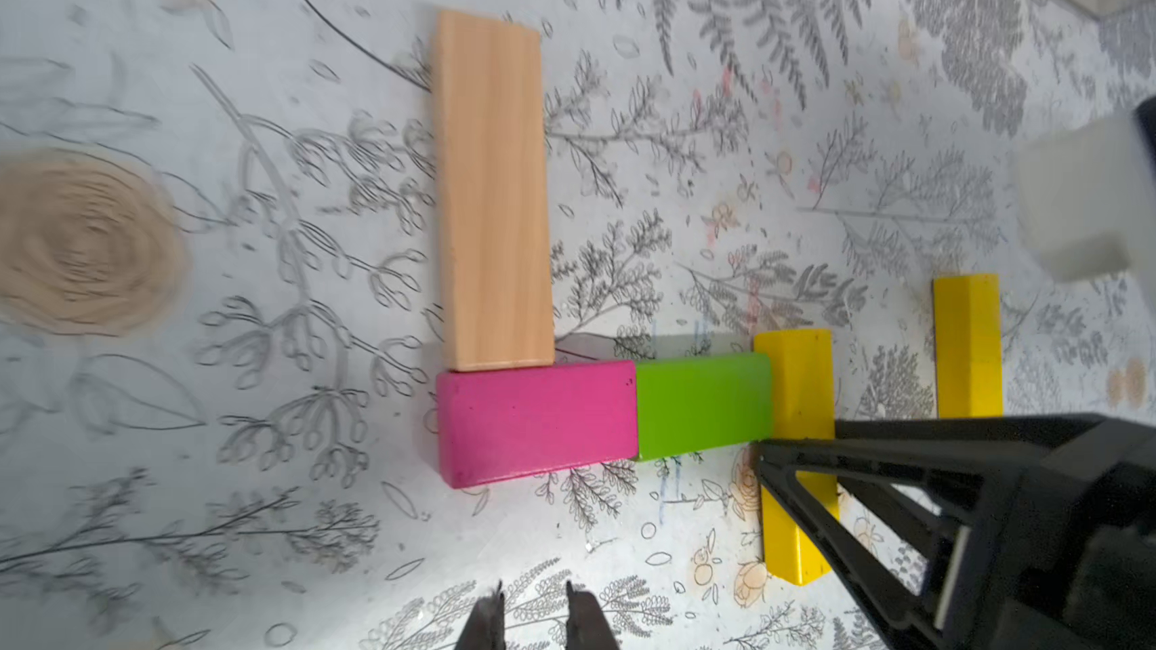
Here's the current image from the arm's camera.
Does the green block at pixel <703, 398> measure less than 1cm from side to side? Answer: nope
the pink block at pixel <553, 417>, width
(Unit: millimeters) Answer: ~28mm
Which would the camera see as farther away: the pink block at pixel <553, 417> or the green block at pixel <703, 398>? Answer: the green block
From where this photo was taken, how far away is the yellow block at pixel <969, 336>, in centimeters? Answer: ~22.2cm
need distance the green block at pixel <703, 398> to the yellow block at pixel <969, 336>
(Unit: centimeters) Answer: ~17.1cm
